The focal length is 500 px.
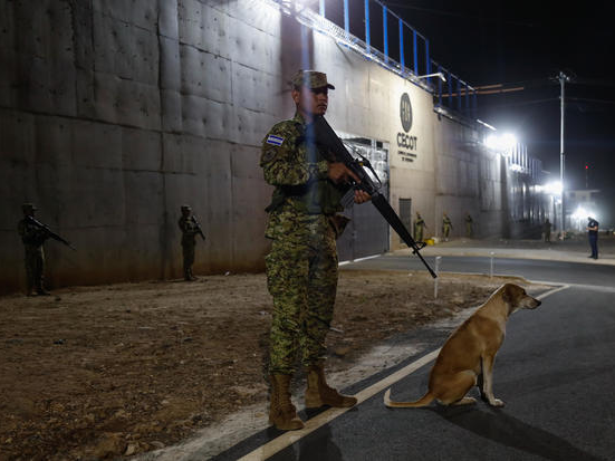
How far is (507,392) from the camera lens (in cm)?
391

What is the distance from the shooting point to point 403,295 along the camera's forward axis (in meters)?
9.93

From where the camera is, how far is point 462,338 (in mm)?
3501

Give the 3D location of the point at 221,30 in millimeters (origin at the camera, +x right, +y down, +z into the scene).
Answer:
(-2410, -5606, 14005)

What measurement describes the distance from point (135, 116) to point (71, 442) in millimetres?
9703

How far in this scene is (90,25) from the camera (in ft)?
35.2

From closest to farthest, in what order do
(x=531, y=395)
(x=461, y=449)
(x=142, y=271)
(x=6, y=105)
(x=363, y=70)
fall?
(x=461, y=449), (x=531, y=395), (x=6, y=105), (x=142, y=271), (x=363, y=70)

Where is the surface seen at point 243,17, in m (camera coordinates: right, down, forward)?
(-1.88, -6.31, 14.77)

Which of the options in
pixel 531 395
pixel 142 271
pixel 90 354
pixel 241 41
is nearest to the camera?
pixel 531 395

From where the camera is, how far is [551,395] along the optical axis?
3.79 meters

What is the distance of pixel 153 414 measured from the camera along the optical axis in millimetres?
3604

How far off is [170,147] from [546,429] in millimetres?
10995

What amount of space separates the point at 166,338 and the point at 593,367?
442 centimetres

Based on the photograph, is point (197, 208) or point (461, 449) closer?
point (461, 449)

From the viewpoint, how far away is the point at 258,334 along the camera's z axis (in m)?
6.19

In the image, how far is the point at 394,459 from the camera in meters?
2.81

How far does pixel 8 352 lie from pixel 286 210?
136 inches

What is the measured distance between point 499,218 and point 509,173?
549 cm

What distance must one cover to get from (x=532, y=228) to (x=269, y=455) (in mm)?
62678

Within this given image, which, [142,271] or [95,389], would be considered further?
[142,271]

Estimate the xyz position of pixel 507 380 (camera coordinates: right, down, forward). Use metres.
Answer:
(1.69, 1.27, 4.23)

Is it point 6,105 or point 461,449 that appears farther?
point 6,105

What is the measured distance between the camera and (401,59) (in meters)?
27.0
